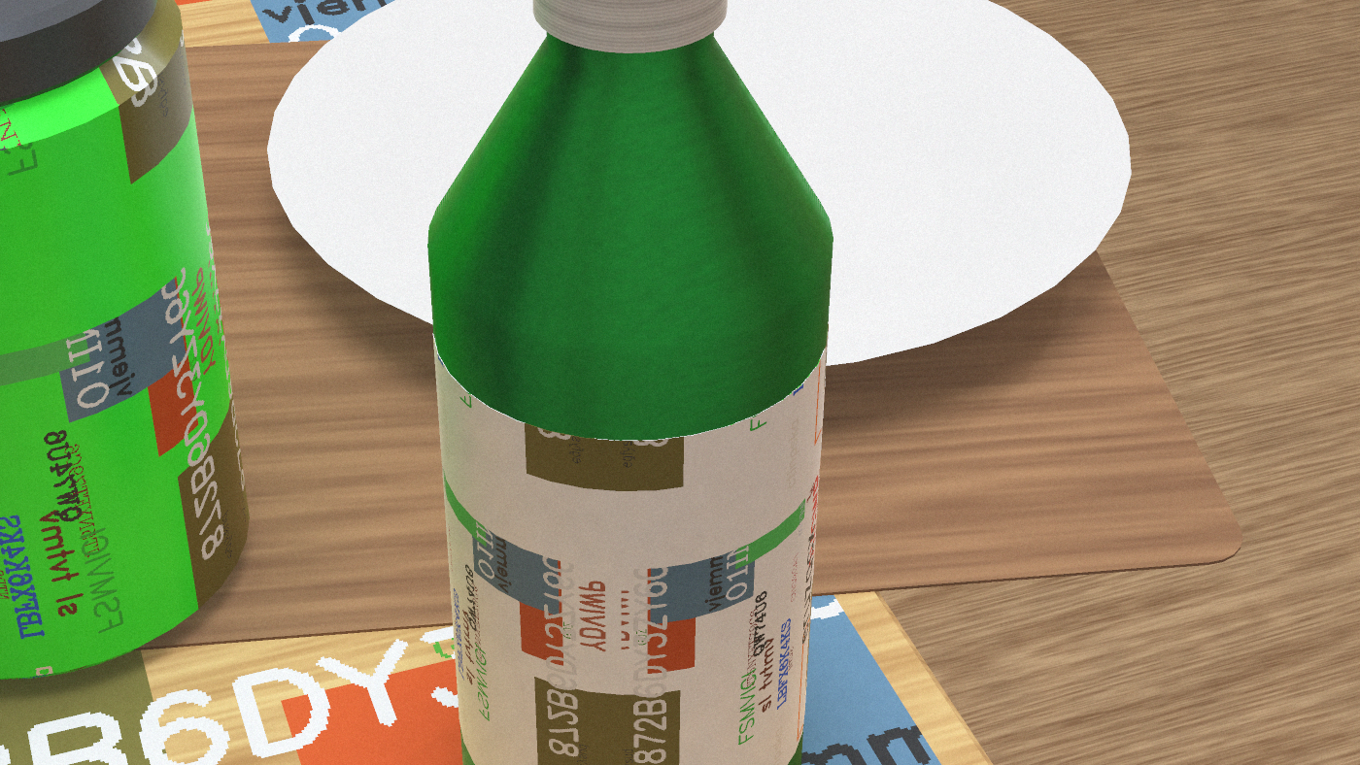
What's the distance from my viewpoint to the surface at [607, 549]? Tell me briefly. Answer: It's roughly 36.1 centimetres from the lens.
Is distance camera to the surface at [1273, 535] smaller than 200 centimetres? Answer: Yep.
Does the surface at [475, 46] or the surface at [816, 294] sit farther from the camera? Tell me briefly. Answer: Probably the surface at [475, 46].
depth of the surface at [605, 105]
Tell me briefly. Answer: I'd estimate 33.3 centimetres.
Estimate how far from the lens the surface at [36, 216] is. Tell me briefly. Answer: The surface at [36, 216] sits about 38.7 centimetres away.
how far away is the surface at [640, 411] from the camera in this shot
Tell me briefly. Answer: It's about 34.4 centimetres away.
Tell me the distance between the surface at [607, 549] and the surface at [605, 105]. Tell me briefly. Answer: The distance is about 7.5 centimetres.
